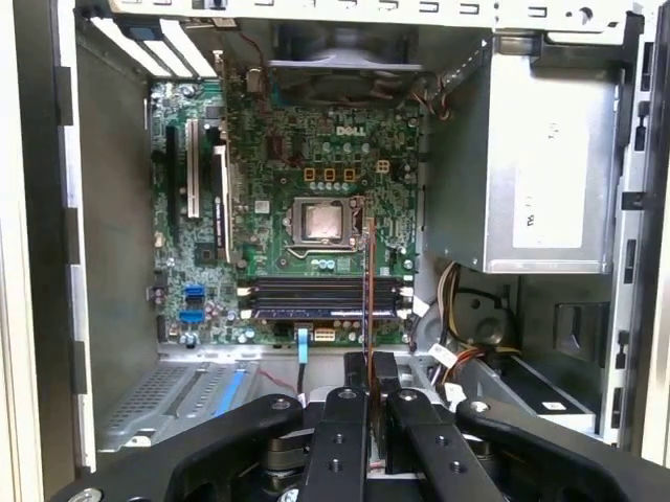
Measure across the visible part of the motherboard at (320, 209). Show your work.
True size ≈ 24.3 cm
Edge pixels: (154, 208), (415, 210)
Size in the image = √((415 - 154)² + (210 - 208)²) = 261 px
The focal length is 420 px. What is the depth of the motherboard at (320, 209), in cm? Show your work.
Depth = focal length · true size / size in the image = 420 · 24.3 / 261 = 39.1 cm
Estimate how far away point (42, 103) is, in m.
0.220
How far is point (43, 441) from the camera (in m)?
0.236
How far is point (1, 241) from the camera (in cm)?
22.3
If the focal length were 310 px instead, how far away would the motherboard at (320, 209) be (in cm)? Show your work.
Depth = focal length · true size / size in the image = 310 · 24.3 / 261 = 28.9 cm
